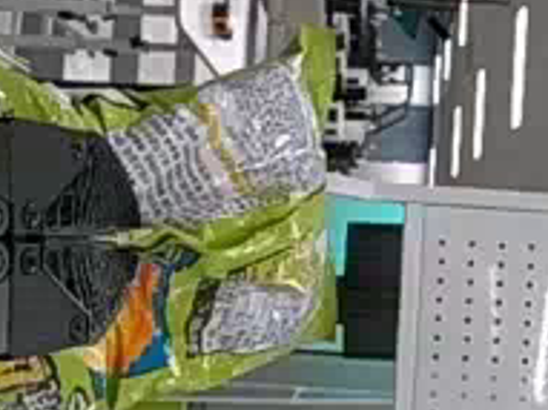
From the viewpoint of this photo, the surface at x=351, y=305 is 1.41 meters away.
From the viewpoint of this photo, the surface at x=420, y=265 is 0.51 meters away.
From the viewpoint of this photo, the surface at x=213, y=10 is 1.66 meters away.
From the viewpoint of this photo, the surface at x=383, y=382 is 2.16 meters away.
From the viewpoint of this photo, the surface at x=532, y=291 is 0.50 meters away.
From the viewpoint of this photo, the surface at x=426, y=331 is 0.51 meters away.
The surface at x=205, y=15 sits 1.60 meters from the camera.
